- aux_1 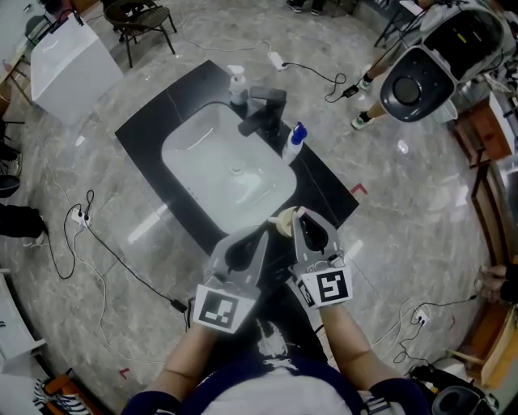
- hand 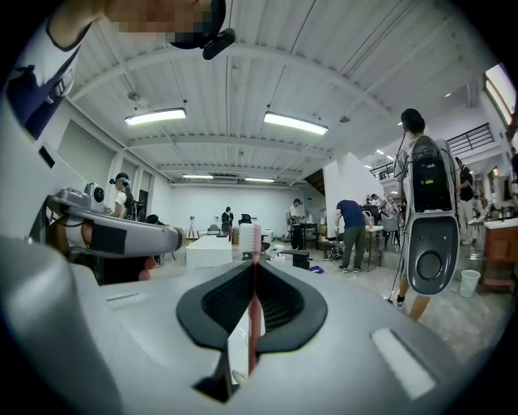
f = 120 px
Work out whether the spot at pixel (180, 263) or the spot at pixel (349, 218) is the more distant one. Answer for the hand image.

The spot at pixel (180, 263) sits farther back.

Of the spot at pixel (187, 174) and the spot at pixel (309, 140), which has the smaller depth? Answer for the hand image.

The spot at pixel (309, 140), by the look of it.

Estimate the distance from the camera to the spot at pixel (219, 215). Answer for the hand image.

Its depth is about 15.3 ft.

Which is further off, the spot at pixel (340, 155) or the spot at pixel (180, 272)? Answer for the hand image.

The spot at pixel (340, 155), I'd say.

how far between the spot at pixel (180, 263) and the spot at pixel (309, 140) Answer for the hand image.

Just about 14.2 ft.

